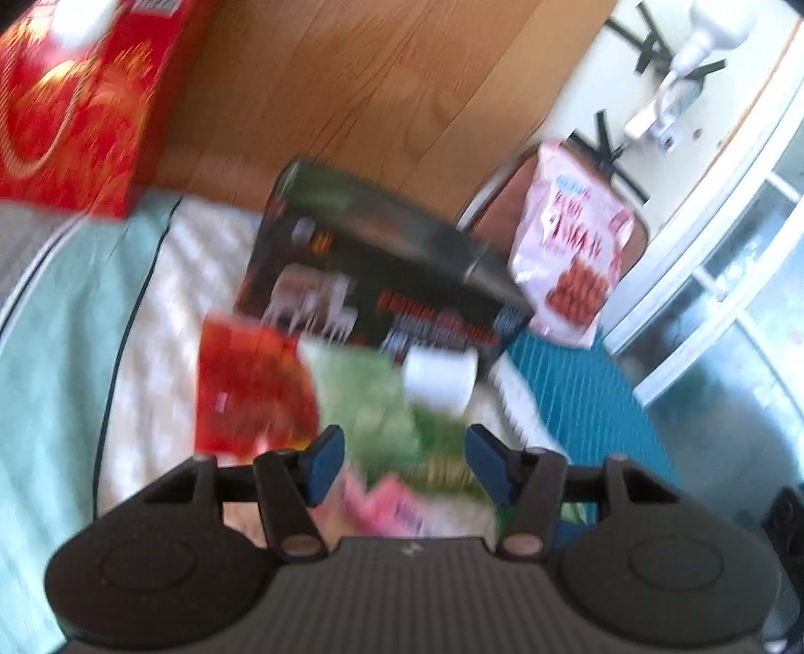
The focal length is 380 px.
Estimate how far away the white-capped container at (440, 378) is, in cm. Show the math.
True size ~ 4.2 cm
Edge pixels: (436, 411), (440, 349)
Size in pixels = sqrt((440 - 436)**2 + (411 - 349)**2) = 62 px
Depth = focal length * true size / size in pixels = 380 * 4.2 / 62 = 25.7 cm
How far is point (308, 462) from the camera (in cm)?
10.2
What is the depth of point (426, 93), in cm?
31.3
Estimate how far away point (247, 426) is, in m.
0.17
